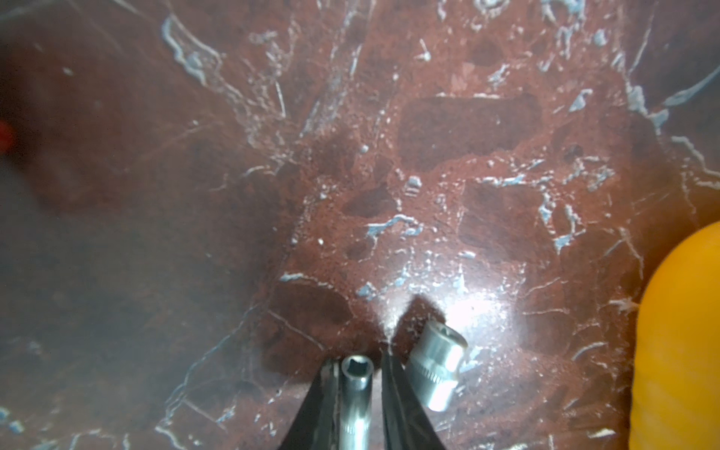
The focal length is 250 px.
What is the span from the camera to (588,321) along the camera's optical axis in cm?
11.3

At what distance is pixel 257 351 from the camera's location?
9.2 centimetres

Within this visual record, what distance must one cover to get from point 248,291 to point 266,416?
1.93 inches

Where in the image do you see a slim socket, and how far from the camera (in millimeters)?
[354,390], 89 millimeters

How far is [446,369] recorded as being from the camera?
8.9 cm

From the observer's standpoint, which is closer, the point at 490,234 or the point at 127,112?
the point at 127,112

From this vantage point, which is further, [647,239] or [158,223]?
[647,239]

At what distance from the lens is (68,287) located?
0.257 feet

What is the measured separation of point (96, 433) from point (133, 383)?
23 mm

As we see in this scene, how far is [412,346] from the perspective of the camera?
0.332 feet

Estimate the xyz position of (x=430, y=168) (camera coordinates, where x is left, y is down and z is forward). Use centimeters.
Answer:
(-2.5, -1.8, 8.8)

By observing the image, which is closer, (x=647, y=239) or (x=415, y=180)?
(x=415, y=180)

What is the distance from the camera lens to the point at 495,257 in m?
0.10

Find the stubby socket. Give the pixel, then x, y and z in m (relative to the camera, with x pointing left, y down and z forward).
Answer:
[436, 370], at (-0.027, 0.048, 0.089)

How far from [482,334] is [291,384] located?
0.08m

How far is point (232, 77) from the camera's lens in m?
0.07

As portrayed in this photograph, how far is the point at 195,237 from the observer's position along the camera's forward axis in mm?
81

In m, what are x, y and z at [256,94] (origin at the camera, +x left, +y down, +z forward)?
(0.031, -0.037, 0.076)

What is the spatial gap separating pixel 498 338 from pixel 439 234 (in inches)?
2.08
